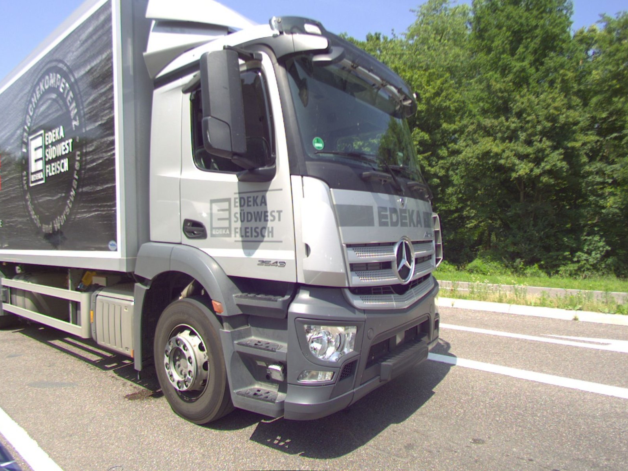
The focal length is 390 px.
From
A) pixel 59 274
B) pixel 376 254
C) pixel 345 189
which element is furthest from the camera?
pixel 59 274

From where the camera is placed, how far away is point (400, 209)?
3.16 meters

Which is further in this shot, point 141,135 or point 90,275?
point 90,275

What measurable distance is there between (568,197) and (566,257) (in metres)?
4.05

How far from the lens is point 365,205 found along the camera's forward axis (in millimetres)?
2771

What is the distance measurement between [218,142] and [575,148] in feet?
65.8

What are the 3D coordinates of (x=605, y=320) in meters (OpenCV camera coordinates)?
(4.67, 1.32, 6.64)

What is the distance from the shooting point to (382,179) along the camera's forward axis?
2988 mm

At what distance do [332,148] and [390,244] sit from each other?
89cm

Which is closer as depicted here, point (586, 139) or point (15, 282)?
point (15, 282)

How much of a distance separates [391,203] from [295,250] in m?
0.91

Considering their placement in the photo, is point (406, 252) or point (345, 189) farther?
point (406, 252)

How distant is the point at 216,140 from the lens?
3.23 metres

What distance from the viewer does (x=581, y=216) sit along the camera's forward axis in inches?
811

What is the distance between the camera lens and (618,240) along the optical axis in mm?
21444

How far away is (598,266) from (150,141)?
79.4 feet

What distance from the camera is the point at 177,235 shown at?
3.06 m

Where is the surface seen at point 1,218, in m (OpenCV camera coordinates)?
(-4.56, -0.24, 5.42)

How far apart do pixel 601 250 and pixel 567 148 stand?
18.6ft

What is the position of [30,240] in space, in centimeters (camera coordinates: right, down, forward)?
(-367, 7, 483)

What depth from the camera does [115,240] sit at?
345cm

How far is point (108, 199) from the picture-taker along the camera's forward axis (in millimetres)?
3240

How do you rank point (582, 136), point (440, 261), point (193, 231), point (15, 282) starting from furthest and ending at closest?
1. point (582, 136)
2. point (15, 282)
3. point (440, 261)
4. point (193, 231)
